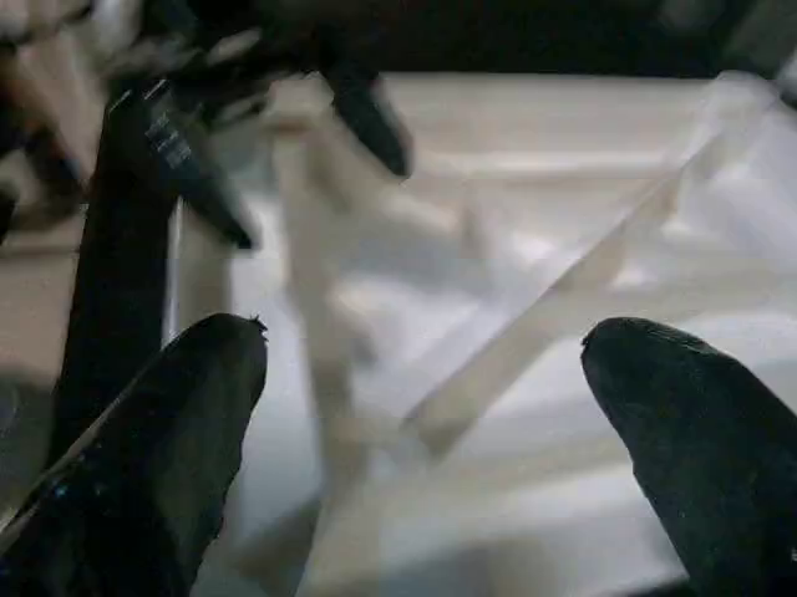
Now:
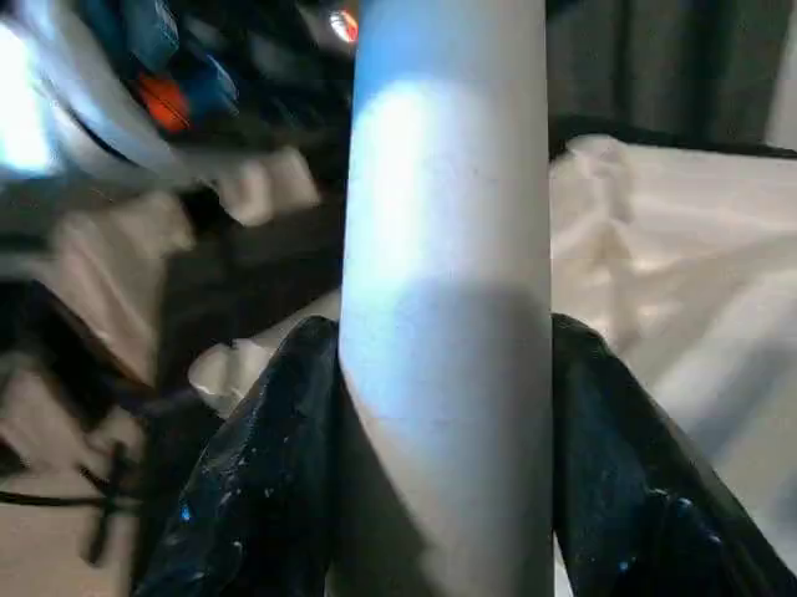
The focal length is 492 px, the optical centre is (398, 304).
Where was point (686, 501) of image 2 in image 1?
on the gripper
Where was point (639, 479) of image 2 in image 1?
on the gripper
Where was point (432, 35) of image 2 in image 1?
out of view
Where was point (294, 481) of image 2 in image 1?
on the gripper
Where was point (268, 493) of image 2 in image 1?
on the gripper
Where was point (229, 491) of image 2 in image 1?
on the gripper
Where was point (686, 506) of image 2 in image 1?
on the gripper
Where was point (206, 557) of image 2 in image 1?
on the gripper
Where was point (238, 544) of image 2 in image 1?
on the gripper
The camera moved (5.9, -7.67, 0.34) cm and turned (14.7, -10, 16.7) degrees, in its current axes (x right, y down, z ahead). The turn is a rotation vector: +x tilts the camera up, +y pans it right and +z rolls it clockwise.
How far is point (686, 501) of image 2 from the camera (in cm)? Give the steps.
In image 1: it moves with the camera, so can't triangulate
Depth: about 5.7 cm
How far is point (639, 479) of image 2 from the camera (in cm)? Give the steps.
In image 1: it moves with the camera, so can't triangulate
Depth: about 6.2 cm
